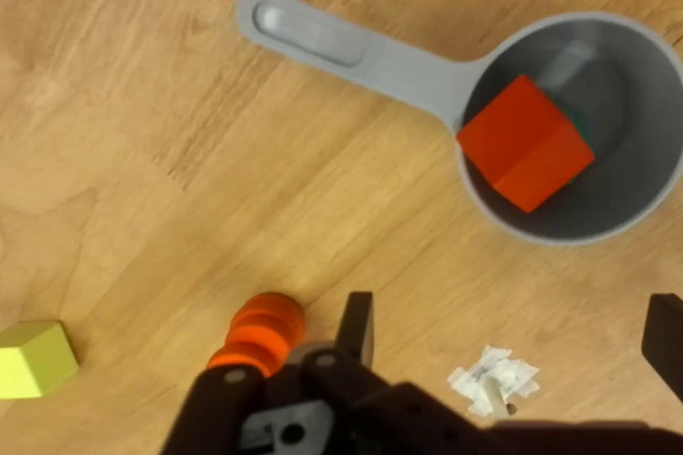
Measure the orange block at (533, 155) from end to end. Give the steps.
Physical span ≈ 4.1 cm
Edges: (487, 106), (562, 186)
Span in the image = √((562 − 487)² + (186 − 106)²) = 110 px
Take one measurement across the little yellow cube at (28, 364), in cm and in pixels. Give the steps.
Physical span ≈ 4.3 cm
Edges: (10, 327), (43, 395)
Span in the image = √((43 − 10)² + (395 − 327)²) = 76 px
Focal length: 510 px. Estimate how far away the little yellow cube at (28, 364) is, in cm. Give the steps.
Depth = focal length × physical span / span in the image = 510 × 4.3 / 76 = 28.9 cm
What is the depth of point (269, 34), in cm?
18.1
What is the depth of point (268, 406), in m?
0.107
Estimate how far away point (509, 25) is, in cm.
22.6
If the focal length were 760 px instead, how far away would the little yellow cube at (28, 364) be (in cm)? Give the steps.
Depth = focal length × physical span / span in the image = 760 × 4.3 / 76 = 43.0 cm
